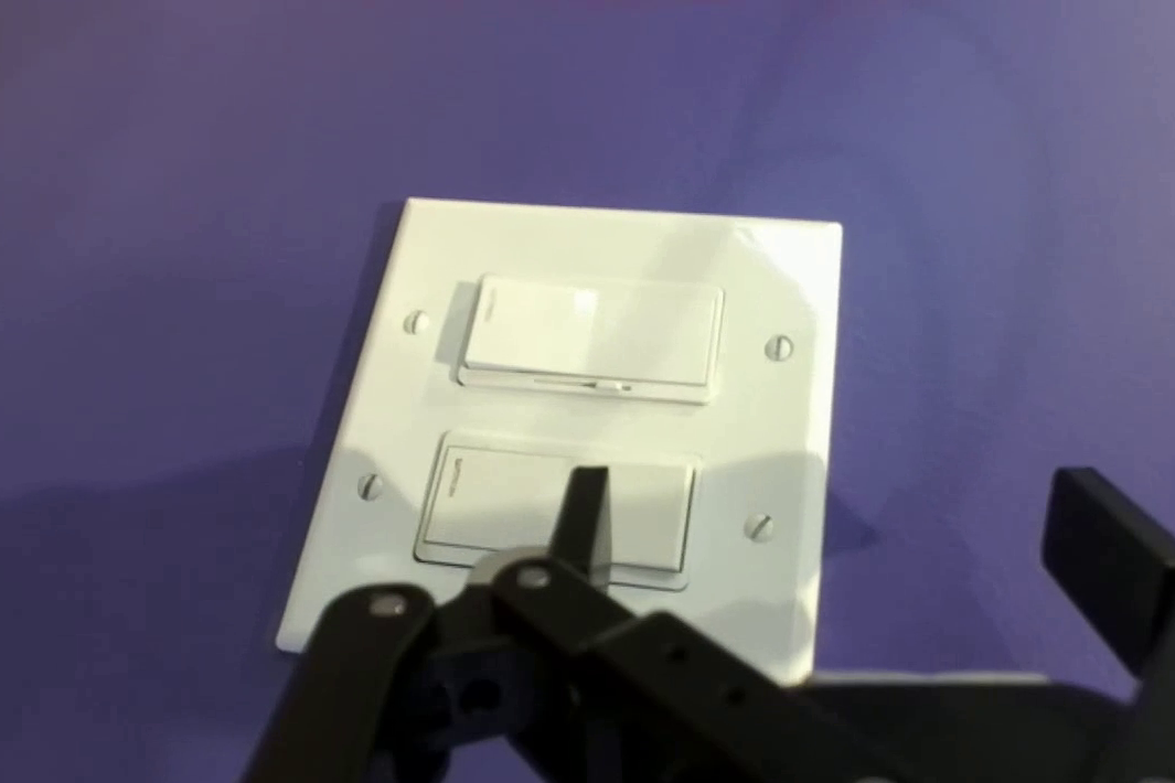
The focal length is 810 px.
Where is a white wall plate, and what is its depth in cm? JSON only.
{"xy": [588, 421], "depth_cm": 20.1}
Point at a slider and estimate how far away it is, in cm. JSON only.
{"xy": [613, 386], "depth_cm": 20.2}
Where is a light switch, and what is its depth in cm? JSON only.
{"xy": [511, 502], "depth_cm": 19.5}
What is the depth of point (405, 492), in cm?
20.0
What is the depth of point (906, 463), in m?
0.196
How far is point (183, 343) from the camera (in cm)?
22.5
